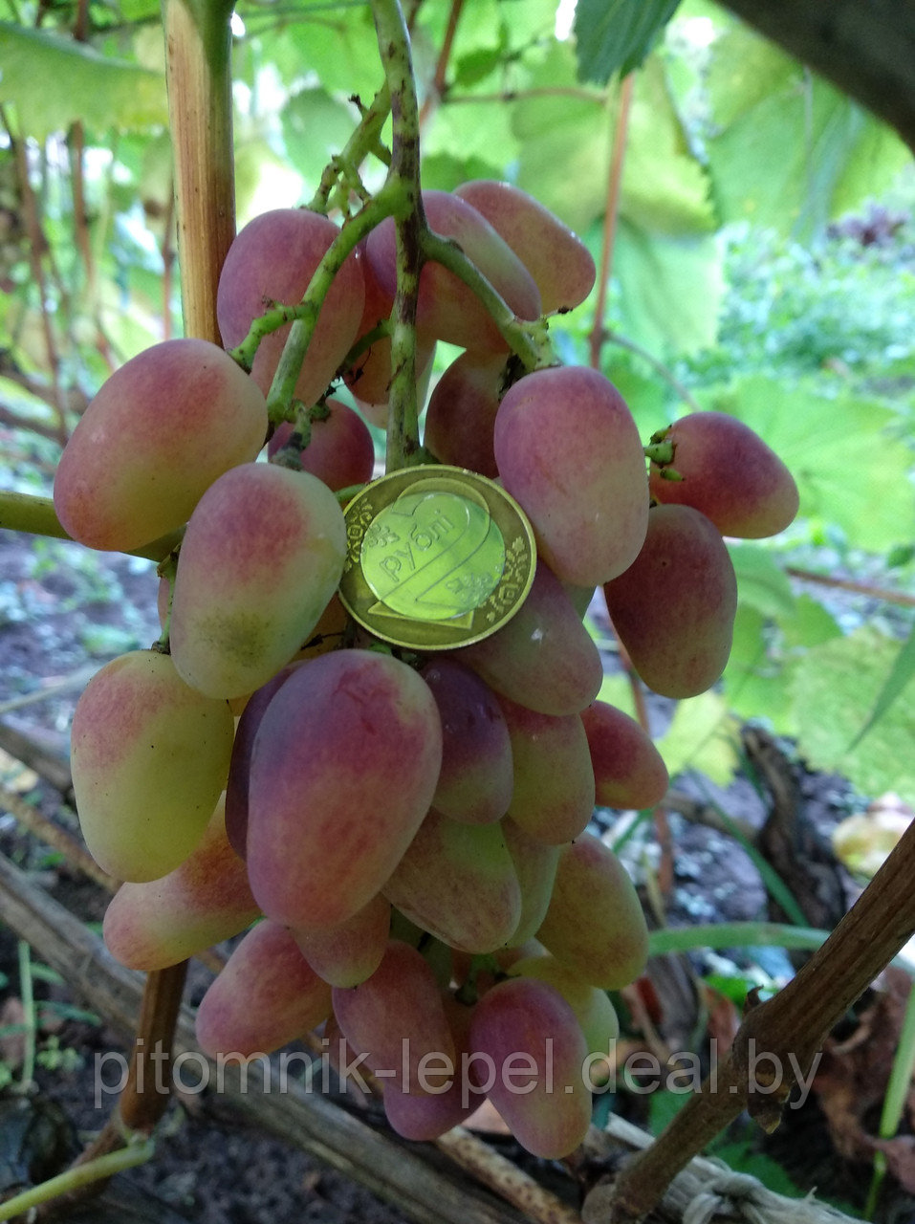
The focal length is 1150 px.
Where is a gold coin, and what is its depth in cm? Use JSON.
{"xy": [436, 558], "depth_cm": 14.3}
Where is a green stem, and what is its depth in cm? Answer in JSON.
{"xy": [310, 306], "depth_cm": 14.6}
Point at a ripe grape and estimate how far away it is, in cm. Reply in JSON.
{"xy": [337, 785], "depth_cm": 13.2}
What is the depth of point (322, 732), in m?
0.13
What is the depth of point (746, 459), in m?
0.17
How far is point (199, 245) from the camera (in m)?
0.18
